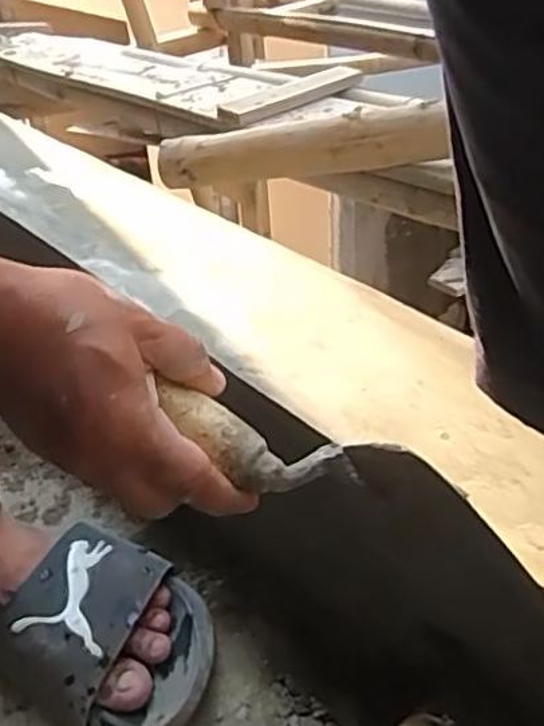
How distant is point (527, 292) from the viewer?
245 mm

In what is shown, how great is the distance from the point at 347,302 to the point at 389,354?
0.218ft

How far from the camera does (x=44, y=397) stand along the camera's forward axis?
0.310 meters

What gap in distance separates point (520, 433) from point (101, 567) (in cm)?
31.0

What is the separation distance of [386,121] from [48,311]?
62.5 cm

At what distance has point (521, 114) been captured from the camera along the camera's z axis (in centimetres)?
20.6

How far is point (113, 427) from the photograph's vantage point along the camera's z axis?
1.033ft

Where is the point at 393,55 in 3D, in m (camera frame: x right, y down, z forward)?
(0.253, -0.642, 1.563)

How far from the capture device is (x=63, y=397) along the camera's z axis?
310 mm

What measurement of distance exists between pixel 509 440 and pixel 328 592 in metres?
0.180

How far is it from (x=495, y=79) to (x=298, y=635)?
0.406m

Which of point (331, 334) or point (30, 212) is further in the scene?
point (30, 212)

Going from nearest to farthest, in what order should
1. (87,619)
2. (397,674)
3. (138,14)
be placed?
(397,674), (87,619), (138,14)

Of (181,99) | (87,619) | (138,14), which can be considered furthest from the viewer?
(138,14)

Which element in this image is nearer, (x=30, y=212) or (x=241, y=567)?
(x=241, y=567)

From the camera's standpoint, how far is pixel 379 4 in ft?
8.101

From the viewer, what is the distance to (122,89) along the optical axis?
128.6cm

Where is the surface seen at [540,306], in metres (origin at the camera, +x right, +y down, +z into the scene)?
(0.086, -0.018, 0.242)

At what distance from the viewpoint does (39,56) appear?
1.519m

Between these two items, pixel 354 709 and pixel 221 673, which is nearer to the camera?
pixel 354 709

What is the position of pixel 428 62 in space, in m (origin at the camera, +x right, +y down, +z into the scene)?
(0.302, -0.582, 1.450)

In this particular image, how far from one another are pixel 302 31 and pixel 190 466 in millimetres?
1680

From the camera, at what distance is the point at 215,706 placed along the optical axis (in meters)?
0.504
